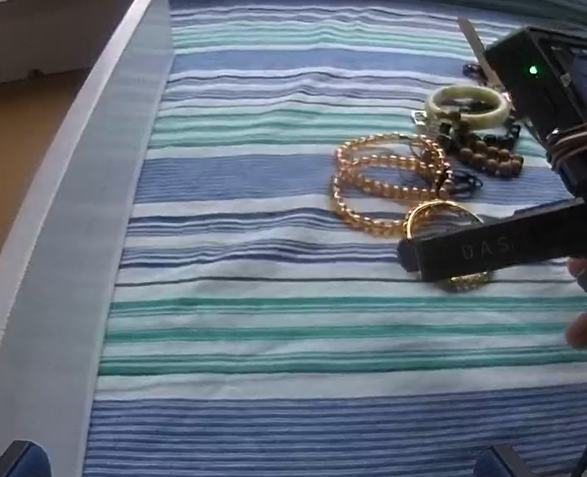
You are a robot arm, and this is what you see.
The scene depth at point (8, 225) is 31.7 cm.
The distance between the camera and point (195, 257) comes out to 30.2 cm.
Of point (522, 270) and point (317, 6), the one sitting further away is point (317, 6).
Point (553, 448) has a depth from the camera of 21.9 cm.
In this image, the depth of point (115, 153) is roughly 29.5 cm.
From the lens, point (50, 209) is about 19.3 cm away.
A straight line from point (553, 448) to point (8, 225) would be 37.0 cm long.
